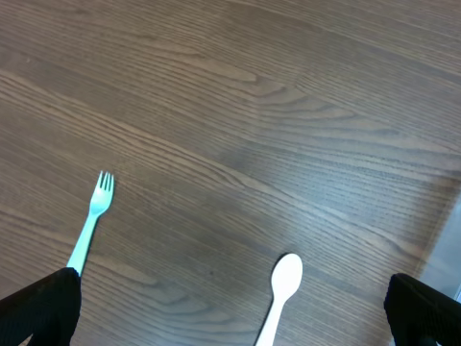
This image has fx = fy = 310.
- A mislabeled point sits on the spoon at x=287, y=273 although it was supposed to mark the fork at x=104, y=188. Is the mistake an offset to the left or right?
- Right
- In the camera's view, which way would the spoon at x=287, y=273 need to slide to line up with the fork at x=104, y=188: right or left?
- Left
